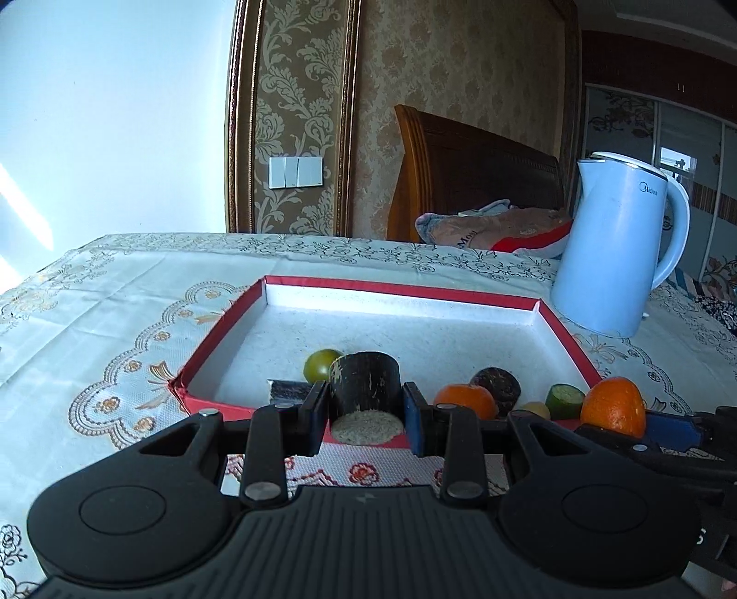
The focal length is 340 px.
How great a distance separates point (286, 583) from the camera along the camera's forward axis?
3.7 cm

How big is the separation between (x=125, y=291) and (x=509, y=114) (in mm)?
2025

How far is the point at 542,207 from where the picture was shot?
2027 millimetres

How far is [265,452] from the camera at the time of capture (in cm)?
7.4

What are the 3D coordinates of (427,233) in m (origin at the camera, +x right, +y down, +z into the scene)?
(0.212, -0.251, 1.161)

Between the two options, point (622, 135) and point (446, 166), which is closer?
point (446, 166)

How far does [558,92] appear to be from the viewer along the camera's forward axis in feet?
6.598

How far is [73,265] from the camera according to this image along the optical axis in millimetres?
457

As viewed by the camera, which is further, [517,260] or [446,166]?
[446,166]

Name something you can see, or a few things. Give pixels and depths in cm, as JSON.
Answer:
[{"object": "dark round fruit", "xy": [498, 385], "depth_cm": 23.9}, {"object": "red tray", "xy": [401, 288], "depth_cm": 36.6}, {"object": "wooden headboard", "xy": [479, 180], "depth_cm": 144.1}]

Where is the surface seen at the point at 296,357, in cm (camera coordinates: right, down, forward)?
(-6.1, 4.4, 29.6)

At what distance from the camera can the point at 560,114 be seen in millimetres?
2098

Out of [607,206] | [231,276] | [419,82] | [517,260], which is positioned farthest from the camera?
[419,82]

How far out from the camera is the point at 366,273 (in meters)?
0.474

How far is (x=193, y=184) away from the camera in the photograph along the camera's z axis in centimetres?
78.4

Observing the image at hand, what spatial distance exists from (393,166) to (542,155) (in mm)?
1448

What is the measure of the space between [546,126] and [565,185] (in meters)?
0.712

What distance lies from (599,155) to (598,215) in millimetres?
81
